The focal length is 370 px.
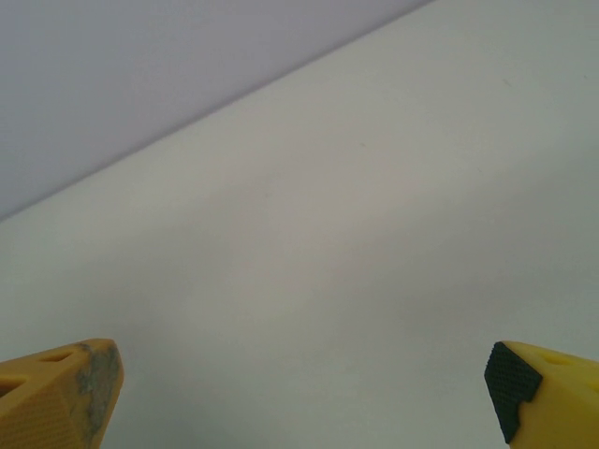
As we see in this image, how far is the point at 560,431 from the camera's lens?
69mm

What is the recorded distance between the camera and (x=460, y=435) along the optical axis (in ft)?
0.725

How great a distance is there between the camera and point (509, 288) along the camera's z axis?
258 millimetres

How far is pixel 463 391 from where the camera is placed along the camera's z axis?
0.233m

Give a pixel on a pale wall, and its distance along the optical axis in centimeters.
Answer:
(140,75), 55.9 centimeters

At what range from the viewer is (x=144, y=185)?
1.829 ft

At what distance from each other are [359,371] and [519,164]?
0.220 m

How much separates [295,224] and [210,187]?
0.161m

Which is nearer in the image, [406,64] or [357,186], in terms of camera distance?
[357,186]

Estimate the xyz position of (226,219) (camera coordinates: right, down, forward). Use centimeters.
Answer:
(-8.8, -0.5, 43.0)

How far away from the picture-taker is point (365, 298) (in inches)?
11.77

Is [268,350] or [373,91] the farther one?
[373,91]

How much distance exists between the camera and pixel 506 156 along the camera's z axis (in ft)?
1.054

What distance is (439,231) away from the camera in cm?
30.6

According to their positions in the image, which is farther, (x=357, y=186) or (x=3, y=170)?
(x=3, y=170)

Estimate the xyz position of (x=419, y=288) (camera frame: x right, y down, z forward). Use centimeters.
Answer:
(9.2, 5.1, 28.5)

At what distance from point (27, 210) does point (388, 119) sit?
0.688 meters
